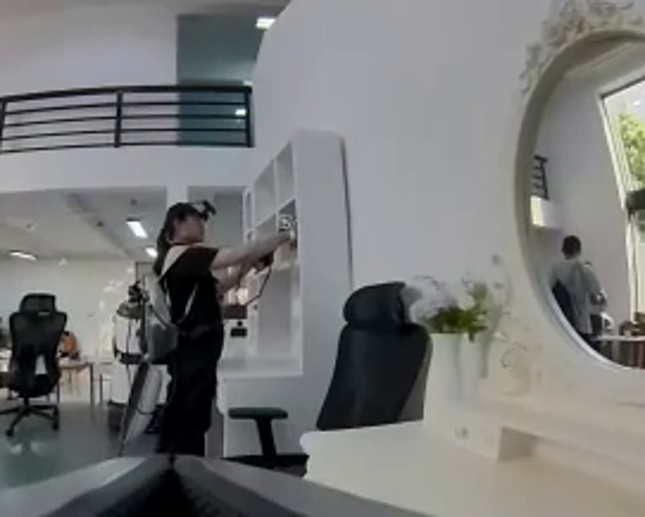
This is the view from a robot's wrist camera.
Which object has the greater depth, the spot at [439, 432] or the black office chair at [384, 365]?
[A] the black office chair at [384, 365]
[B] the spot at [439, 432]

[A] the black office chair at [384, 365]

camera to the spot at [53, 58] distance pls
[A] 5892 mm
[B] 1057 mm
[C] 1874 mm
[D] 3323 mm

[D] 3323 mm

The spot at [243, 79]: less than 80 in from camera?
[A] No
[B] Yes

[A] No

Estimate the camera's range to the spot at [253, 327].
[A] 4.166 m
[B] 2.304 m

[B] 2.304 m

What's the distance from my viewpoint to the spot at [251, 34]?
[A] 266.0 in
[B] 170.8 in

[B] 170.8 in

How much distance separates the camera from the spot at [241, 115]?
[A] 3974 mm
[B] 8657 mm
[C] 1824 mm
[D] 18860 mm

[A] 3974 mm

